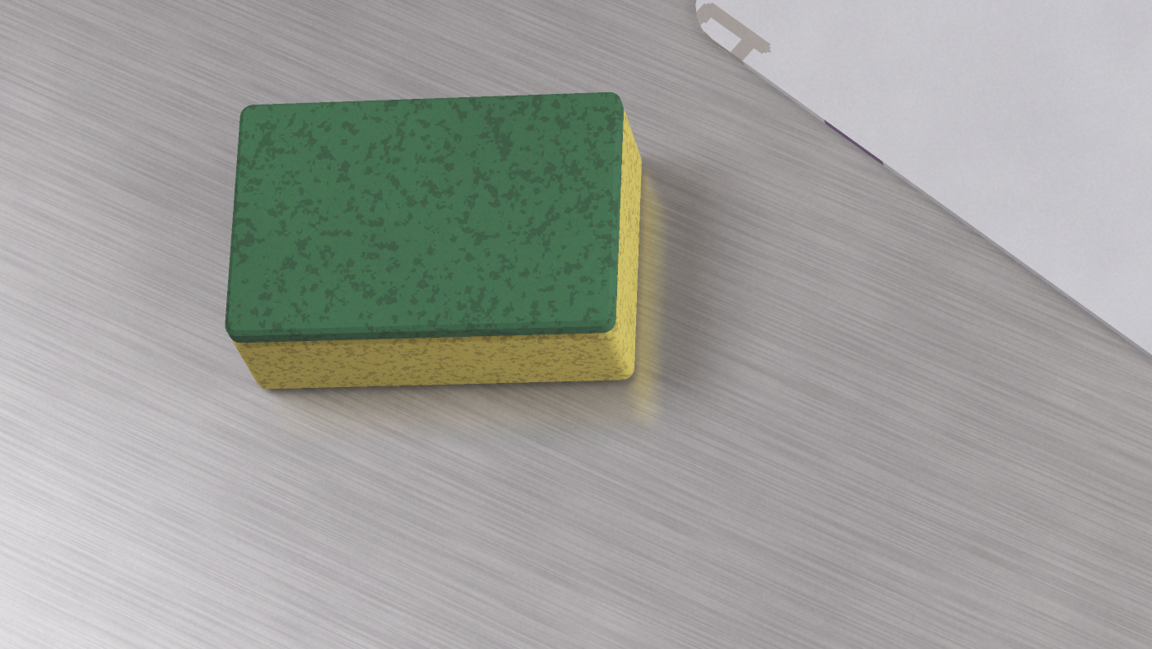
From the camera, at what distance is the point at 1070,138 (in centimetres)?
107.9

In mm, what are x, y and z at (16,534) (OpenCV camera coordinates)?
(-131, 49, 1085)

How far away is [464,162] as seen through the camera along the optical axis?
1.065 meters

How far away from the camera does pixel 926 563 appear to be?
3.433 feet

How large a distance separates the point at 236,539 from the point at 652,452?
9.9 centimetres

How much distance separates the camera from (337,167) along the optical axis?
106.9cm

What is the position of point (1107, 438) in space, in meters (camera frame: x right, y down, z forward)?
(0.120, 0.026, 1.051)

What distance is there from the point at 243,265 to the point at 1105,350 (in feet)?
0.649

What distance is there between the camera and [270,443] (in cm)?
108.4

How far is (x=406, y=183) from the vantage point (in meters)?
1.065

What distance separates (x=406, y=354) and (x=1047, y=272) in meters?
0.148

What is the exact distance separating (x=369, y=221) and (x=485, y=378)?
4.7cm

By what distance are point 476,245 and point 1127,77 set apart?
0.158m

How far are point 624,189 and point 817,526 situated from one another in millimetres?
89

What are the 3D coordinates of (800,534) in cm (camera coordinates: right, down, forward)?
(5.1, 4.8, 105.4)

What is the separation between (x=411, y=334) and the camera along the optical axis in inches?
41.47

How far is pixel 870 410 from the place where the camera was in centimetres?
106.3

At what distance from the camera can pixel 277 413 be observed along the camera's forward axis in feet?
3.564
